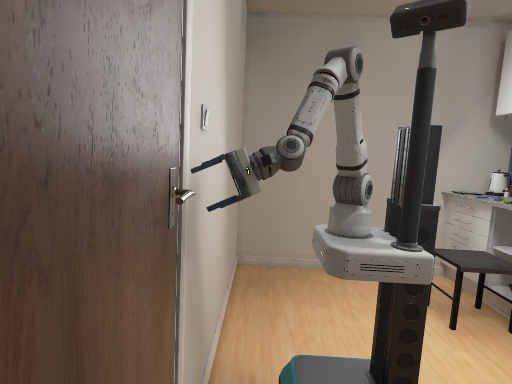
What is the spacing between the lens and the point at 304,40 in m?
2.929

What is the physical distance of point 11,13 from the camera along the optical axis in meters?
0.269

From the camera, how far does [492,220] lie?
248.6 centimetres

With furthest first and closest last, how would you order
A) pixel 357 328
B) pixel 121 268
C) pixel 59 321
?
pixel 357 328 → pixel 121 268 → pixel 59 321

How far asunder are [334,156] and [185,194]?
256.5 cm

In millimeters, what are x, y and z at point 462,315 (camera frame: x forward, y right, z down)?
(2347, 1561, 934)

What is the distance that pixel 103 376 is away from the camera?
1.552 feet

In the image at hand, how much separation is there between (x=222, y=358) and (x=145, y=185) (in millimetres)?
1448

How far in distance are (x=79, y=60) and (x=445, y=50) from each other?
135.06 inches

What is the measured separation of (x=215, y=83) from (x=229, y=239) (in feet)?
4.378

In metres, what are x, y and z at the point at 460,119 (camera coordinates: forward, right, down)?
(2.980, 1.963, -0.696)

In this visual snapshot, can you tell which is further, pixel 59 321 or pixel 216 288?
pixel 216 288

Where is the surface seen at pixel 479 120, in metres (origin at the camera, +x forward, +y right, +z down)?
(2.977, 2.143, -0.686)

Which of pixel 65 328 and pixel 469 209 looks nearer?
pixel 65 328

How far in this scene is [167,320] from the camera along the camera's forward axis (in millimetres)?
803

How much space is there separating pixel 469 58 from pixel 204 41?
2949 mm

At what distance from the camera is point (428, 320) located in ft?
7.366

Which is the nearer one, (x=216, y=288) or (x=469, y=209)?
(x=216, y=288)

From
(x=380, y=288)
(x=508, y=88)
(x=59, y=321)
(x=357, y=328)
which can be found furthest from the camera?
(x=508, y=88)

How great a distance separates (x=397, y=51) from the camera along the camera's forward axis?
2.921 metres

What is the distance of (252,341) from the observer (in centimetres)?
188.1

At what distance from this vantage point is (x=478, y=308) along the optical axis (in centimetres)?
246.1

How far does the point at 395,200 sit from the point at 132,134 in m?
0.916
